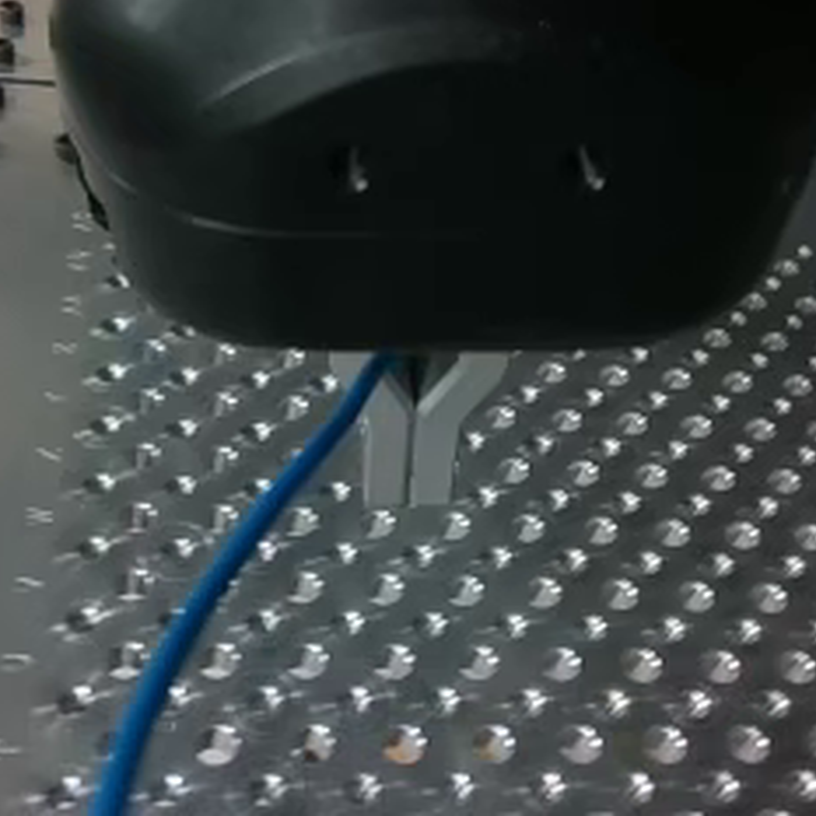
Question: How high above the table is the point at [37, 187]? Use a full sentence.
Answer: The point at [37, 187] is 0.000 metres above the table.

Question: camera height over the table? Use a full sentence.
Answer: The camera is 0.211 metres above the table.

